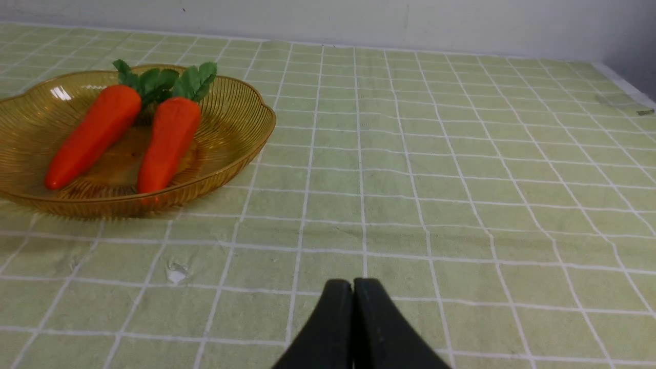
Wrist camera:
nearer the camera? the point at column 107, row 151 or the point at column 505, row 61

The point at column 107, row 151

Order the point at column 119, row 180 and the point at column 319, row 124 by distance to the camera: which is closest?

The point at column 119, row 180

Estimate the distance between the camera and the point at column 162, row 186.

363 mm

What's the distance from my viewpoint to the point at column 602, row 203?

411 mm

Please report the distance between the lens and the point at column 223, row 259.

324 mm

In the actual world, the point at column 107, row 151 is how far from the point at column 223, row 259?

186 mm

